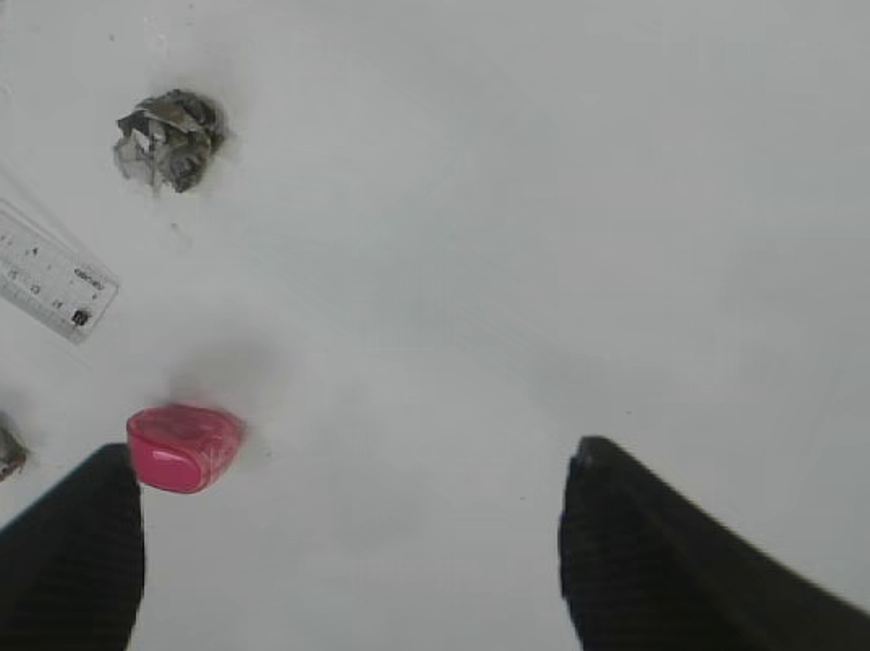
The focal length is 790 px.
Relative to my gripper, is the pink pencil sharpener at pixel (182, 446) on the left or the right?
left

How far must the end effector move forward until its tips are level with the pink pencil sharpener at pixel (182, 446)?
13.9 centimeters

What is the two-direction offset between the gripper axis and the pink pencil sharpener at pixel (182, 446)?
5.7 centimeters to the left / 9.3 centimeters down

